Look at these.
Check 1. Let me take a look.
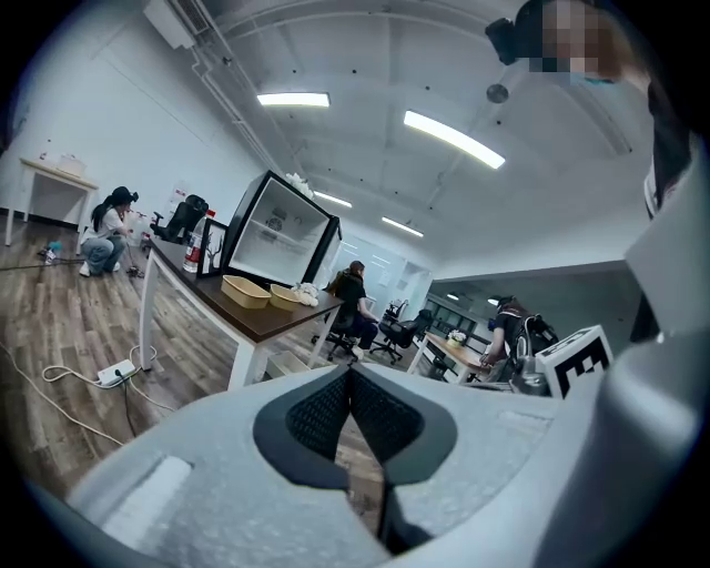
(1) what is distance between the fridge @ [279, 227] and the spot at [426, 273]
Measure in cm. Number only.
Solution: 533
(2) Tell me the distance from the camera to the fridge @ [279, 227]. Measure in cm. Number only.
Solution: 92
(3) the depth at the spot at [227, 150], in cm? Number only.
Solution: 241
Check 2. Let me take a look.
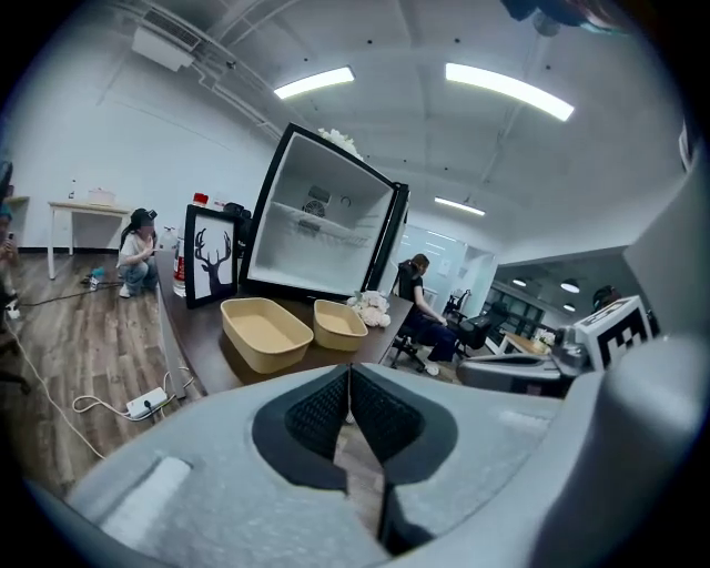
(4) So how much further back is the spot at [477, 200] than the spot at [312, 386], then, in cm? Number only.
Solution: 363
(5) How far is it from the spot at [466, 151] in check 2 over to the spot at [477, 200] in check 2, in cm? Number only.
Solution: 164
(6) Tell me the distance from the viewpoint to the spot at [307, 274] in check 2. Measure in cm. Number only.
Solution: 68
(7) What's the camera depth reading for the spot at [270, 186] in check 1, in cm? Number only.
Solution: 68
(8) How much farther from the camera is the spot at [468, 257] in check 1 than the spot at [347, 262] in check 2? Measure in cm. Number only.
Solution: 323
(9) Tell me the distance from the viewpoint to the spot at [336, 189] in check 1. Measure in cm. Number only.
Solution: 525
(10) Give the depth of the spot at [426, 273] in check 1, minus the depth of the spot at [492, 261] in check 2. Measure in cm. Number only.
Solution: 131
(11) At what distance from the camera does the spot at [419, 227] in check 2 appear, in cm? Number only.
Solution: 465
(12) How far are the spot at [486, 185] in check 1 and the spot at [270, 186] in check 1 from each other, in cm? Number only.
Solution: 407
